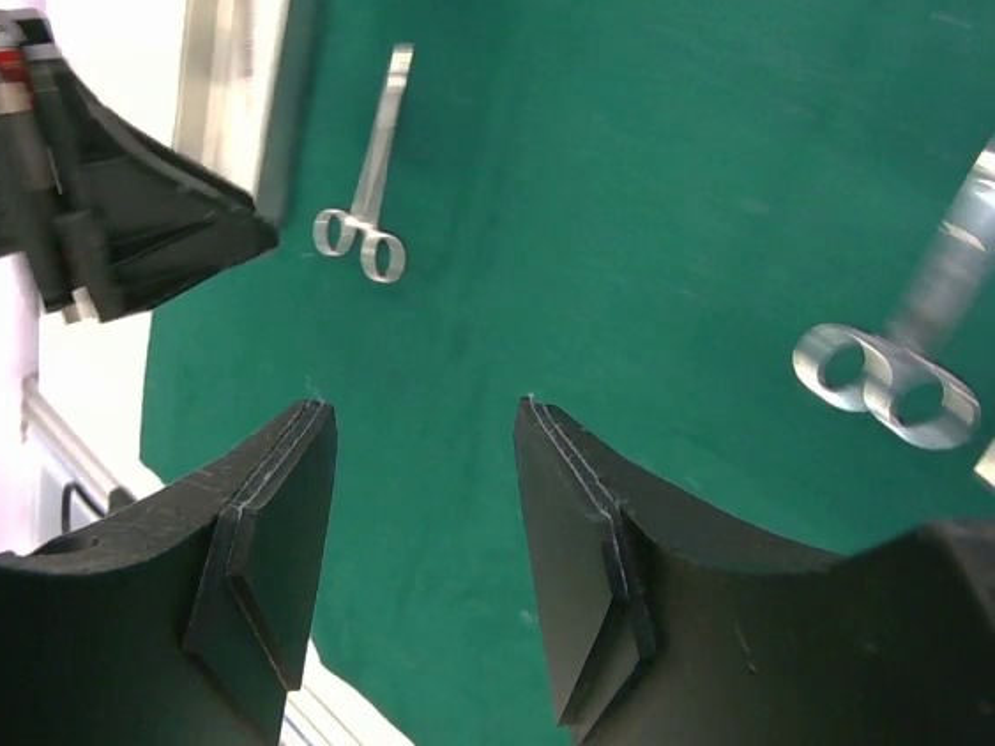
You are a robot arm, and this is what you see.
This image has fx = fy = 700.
State the lateral offset of the green cloth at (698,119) with respect to the gripper tips. In centimeters, please.
=> right: 11.2 cm
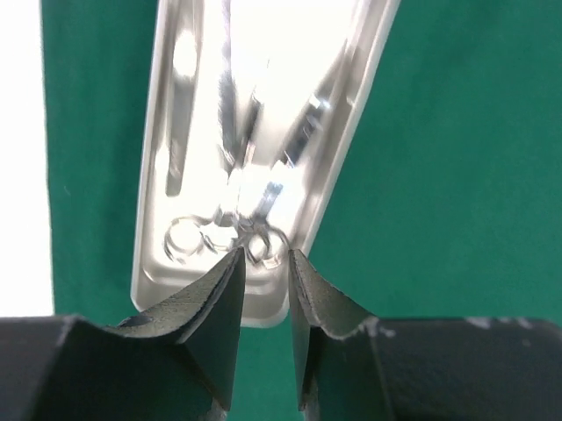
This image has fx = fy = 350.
State the lateral offset of the green cloth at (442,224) with respect to the gripper tips. In centimeters, please.
=> right: 11.4 cm
